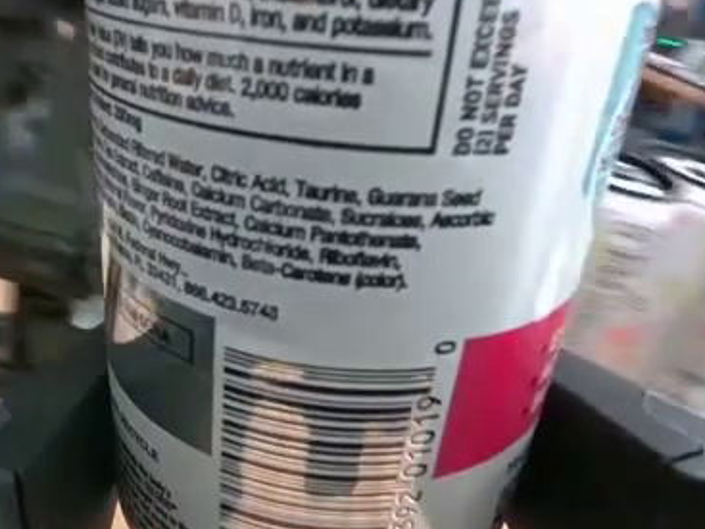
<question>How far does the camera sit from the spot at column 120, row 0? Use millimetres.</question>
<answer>Around 52 mm</answer>
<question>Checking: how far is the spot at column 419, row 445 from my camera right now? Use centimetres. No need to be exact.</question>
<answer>Around 7 cm</answer>
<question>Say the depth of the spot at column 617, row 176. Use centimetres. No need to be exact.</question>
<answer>Around 26 cm</answer>
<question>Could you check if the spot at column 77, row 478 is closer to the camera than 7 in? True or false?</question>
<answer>True</answer>
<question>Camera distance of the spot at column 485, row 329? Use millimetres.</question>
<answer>Around 62 mm</answer>
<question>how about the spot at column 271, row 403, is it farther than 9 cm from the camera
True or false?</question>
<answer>False</answer>
